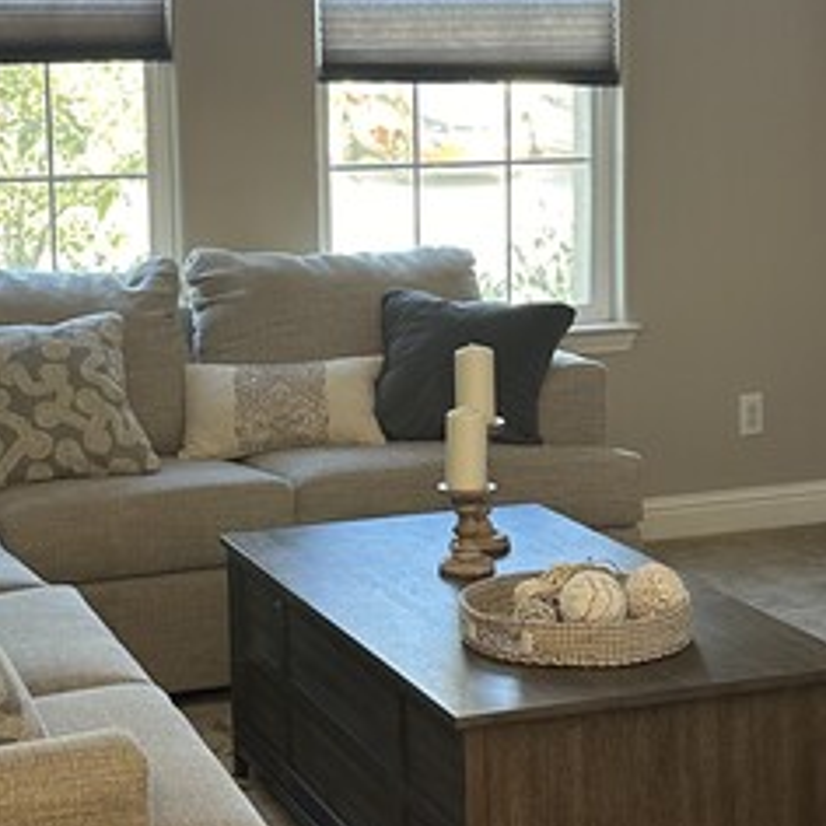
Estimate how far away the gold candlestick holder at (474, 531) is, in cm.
359.4
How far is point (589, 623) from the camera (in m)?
3.039
